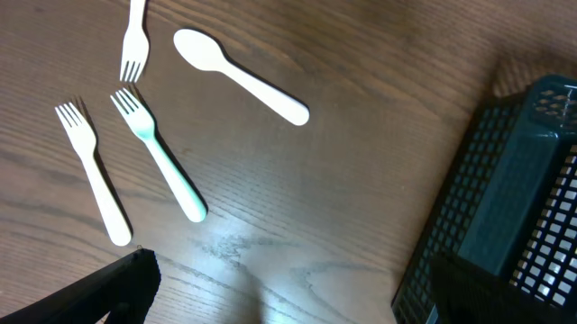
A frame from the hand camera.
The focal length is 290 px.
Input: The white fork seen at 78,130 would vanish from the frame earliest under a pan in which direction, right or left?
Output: Right
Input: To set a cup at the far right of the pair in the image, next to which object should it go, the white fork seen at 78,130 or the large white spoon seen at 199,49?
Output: The large white spoon
